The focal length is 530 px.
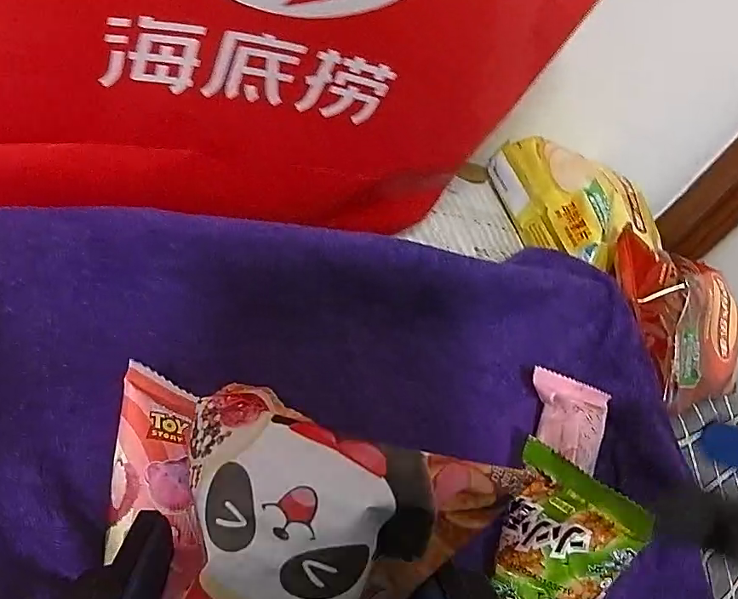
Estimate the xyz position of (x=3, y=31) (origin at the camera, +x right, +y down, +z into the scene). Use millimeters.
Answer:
(-100, -86, 111)

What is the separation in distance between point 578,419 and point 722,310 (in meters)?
0.21

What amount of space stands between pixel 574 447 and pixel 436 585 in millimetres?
164

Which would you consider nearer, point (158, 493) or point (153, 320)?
point (158, 493)

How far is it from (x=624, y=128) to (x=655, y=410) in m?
0.29

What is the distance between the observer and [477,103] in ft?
0.64

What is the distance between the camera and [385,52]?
0.16 m

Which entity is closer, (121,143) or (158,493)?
(158,493)

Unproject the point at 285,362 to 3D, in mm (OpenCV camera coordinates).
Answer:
(-31, 24, 193)

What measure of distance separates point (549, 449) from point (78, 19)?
0.23 metres

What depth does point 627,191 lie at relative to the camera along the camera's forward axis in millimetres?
366

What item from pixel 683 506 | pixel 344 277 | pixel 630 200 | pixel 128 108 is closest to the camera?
pixel 683 506

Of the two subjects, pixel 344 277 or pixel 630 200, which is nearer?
pixel 344 277

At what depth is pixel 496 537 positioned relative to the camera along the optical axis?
0.19 meters

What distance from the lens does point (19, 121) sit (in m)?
0.14

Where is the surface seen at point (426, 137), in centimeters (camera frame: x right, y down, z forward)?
(2.5, -6.6, 20.4)

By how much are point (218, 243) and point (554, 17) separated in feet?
0.49

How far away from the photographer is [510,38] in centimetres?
17.0

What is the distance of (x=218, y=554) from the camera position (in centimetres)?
7.8

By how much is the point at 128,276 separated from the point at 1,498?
85mm

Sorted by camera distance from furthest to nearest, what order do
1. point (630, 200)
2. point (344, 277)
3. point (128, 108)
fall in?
point (630, 200) > point (344, 277) > point (128, 108)

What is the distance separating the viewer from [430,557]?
3.23 inches

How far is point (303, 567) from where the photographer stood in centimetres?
7.7
